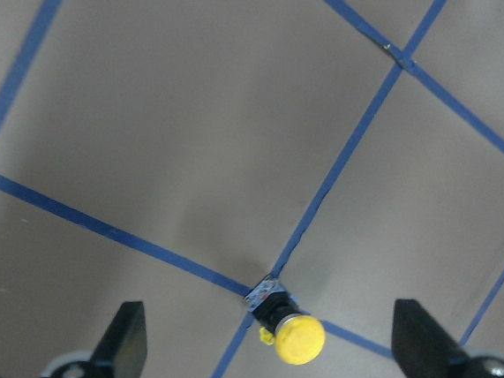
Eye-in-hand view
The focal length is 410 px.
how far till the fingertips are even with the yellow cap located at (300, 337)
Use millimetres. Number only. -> 153
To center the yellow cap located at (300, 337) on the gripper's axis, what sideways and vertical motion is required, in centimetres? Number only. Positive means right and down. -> +3.4, +9.6
